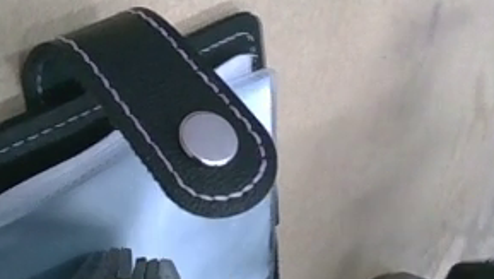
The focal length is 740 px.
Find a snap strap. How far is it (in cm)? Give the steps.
Location: (171, 100)
Endpoints: (57, 39), (274, 178)
Size in pixels = sqrt((274 - 57)^2 + (178 - 39)^2) = 258 px
Physical size: about 4.2 cm
Depth = focal length * physical size / size in pixels = 740 * 4.2 / 258 = 12.0 cm
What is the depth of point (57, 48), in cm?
12.1
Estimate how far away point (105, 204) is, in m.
0.143
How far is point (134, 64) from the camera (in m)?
0.118
